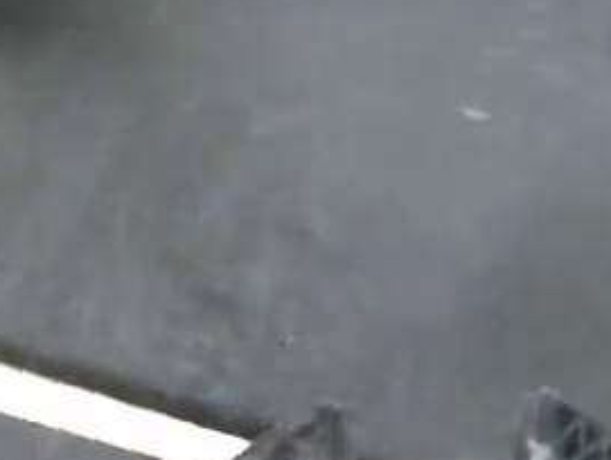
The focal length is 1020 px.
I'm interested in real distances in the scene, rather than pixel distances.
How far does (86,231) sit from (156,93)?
0.072 feet

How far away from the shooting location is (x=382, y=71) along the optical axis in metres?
0.14

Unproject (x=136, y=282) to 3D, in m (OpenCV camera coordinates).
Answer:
(-0.024, 0.008, 0.150)

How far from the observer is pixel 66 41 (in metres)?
0.14

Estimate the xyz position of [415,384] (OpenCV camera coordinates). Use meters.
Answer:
(0.016, 0.023, 0.150)

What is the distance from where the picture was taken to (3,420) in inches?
6.07

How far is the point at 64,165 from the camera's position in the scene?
5.80 inches

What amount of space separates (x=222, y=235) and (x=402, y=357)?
0.104 feet

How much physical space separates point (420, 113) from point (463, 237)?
0.02m

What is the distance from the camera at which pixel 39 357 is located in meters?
0.15

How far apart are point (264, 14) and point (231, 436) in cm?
6.1

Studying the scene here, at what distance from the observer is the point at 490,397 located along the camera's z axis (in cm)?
14.9

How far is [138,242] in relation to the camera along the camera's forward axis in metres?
0.15

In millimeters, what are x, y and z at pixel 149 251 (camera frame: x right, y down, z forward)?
(-22, 3, 149)

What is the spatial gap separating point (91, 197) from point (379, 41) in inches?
1.80

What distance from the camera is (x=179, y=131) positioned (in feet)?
0.48

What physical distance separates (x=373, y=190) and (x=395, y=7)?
2.5 centimetres

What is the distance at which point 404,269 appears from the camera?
0.482 ft
